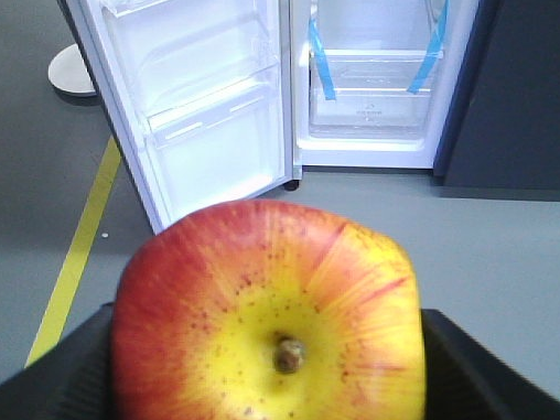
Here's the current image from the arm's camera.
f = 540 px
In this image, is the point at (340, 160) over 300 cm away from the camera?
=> no
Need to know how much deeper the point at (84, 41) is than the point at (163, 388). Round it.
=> The camera's distance to the point at (84, 41) is greater than its distance to the point at (163, 388) by 76 cm.
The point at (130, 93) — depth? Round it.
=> From the viewpoint of this photo, the point at (130, 93) is 94 cm away.
